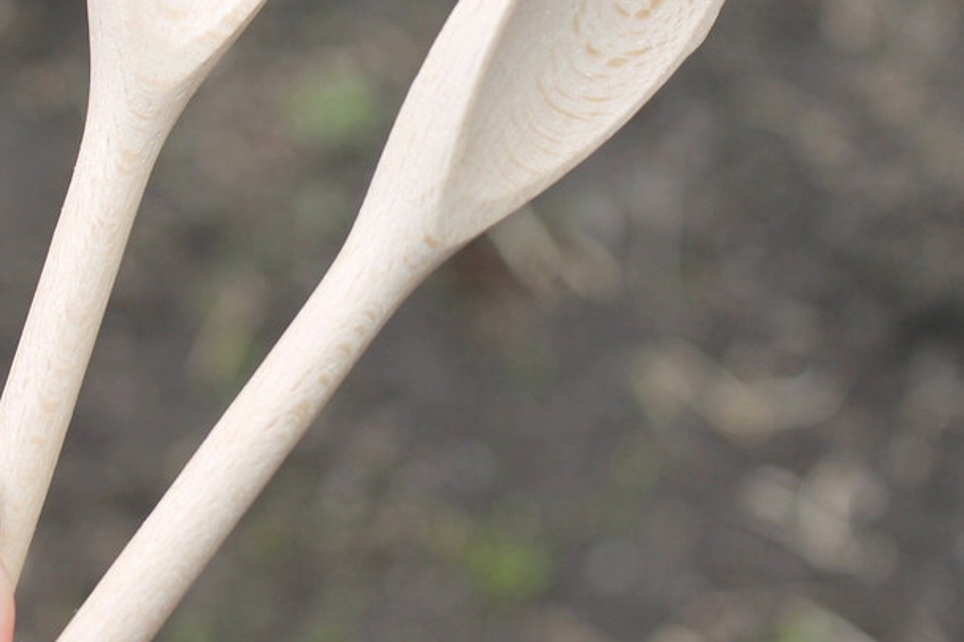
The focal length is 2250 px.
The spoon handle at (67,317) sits 211 millimeters from the camera.
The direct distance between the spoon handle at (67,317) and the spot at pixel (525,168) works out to 46 millimeters.
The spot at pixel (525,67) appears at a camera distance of 212 millimeters.
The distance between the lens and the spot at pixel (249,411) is 212 millimeters.
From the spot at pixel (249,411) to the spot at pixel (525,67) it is 42 millimeters.
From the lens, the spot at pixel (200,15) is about 215 millimeters away.
